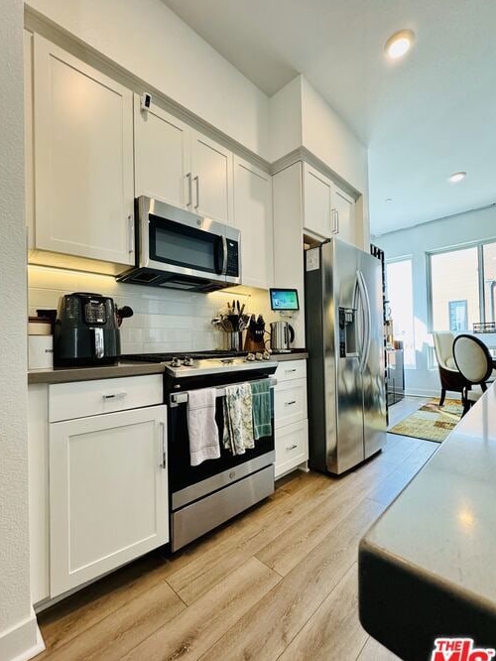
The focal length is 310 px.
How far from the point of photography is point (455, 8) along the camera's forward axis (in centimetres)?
201

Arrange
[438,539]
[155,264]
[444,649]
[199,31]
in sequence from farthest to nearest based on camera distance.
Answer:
1. [199,31]
2. [155,264]
3. [438,539]
4. [444,649]

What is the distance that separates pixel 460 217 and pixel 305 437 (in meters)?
4.86

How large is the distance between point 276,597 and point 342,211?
2899mm

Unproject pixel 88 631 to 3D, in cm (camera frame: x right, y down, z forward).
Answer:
(-59, 111, 109)

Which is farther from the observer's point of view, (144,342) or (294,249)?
(294,249)

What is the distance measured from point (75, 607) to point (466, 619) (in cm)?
159

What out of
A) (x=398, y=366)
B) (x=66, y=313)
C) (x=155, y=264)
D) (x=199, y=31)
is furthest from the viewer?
(x=398, y=366)

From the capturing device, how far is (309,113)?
2.50m

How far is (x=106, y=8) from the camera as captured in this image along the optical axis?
168cm

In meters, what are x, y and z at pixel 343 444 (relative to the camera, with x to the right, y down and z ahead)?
(0.72, 0.86, 2.32)

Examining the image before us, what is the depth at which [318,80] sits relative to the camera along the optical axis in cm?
251

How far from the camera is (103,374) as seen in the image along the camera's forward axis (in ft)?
4.08

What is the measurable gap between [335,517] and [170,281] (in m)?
1.78

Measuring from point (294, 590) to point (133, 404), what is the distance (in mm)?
1041

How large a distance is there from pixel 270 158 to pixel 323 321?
1.46 meters

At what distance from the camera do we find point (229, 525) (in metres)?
1.70

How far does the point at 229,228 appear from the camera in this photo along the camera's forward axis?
221 cm

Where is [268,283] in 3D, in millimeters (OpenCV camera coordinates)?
(171, -397, 2611)

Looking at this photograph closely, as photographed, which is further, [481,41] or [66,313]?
[481,41]

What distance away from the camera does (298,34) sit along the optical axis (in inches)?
84.1

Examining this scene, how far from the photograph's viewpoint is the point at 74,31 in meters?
1.54

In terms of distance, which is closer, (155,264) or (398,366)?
(155,264)
